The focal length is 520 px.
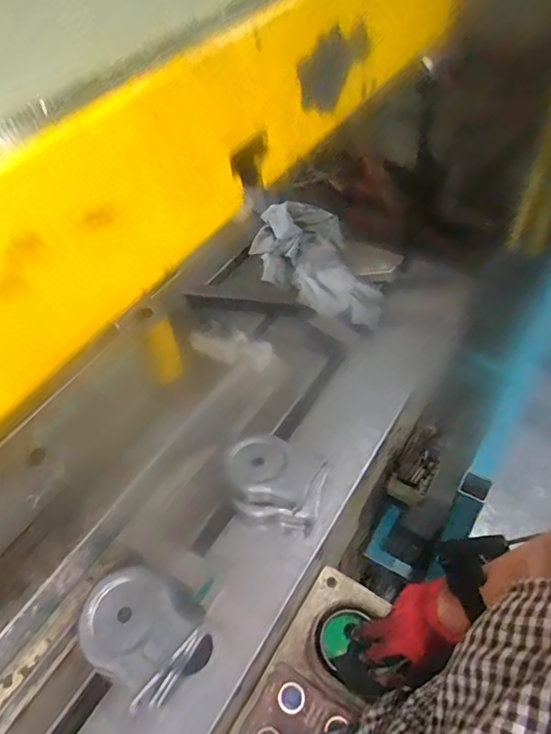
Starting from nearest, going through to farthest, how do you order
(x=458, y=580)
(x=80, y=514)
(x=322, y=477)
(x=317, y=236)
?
(x=458, y=580) < (x=80, y=514) < (x=322, y=477) < (x=317, y=236)

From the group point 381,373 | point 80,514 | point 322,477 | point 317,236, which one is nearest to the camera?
point 80,514

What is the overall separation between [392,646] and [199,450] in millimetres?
322

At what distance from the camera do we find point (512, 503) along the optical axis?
1.138 m

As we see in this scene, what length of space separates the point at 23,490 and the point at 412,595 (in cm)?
41.0

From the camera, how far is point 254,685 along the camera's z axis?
60.1 cm

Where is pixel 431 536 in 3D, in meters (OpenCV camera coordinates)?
(0.515, 0.558, 1.717)

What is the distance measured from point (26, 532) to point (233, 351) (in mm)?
308

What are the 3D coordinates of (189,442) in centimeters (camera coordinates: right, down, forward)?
(-11.2, 9.9, 68.4)

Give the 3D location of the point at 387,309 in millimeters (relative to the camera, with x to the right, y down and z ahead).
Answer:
(197, -101, 919)

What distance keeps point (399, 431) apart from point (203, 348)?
382mm

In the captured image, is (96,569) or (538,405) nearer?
(96,569)

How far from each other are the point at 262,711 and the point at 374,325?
23.04 inches

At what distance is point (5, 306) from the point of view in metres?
0.226

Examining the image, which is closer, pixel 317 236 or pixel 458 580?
pixel 458 580

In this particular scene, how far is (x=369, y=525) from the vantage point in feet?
3.571

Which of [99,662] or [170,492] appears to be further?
[170,492]

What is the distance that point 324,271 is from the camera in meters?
0.968

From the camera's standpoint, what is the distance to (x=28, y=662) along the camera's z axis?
0.546 m

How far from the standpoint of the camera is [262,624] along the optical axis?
1.982 ft

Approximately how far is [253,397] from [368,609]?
29.9 cm

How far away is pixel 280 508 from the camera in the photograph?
653 millimetres

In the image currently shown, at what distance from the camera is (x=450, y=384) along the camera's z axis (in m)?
1.146
